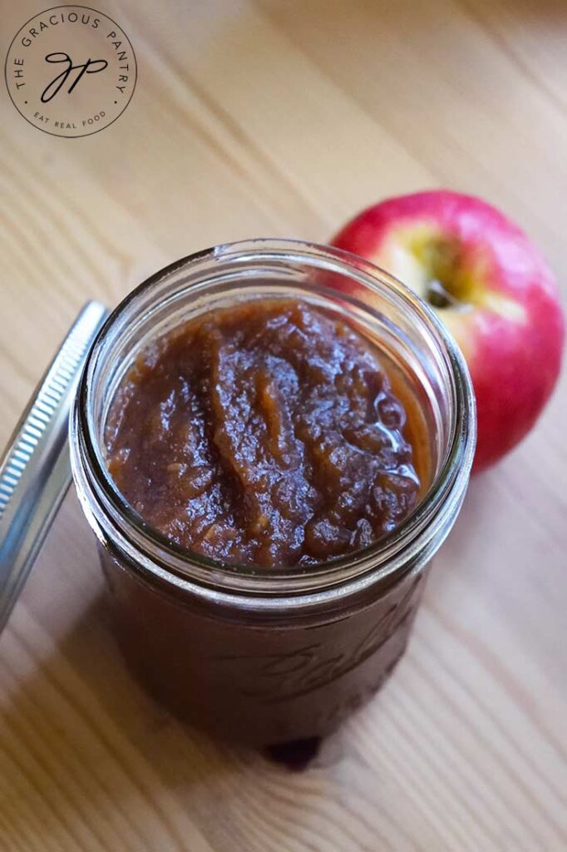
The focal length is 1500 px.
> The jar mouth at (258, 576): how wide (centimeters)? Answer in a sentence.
That'd be about 8.6 centimetres.
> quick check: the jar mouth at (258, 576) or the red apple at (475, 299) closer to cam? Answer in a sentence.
The jar mouth is closest.
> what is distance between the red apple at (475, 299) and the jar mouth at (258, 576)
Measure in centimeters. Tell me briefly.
Roughly 12.8 centimetres.
